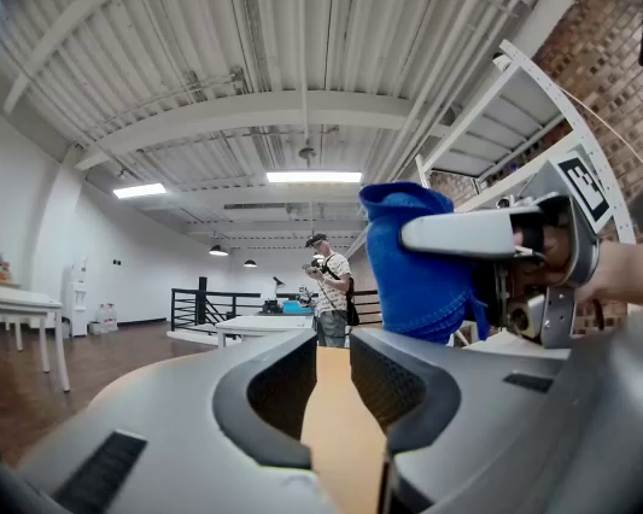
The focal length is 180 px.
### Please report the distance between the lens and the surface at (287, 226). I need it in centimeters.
Around 423.7 cm.

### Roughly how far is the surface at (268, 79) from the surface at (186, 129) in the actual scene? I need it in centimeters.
Looks like 99.1 cm.

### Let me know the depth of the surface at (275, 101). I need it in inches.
I'd estimate 52.8 in.

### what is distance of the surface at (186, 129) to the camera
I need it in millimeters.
Around 1377 mm.

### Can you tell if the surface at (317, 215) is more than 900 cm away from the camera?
No

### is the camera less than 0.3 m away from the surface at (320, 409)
No

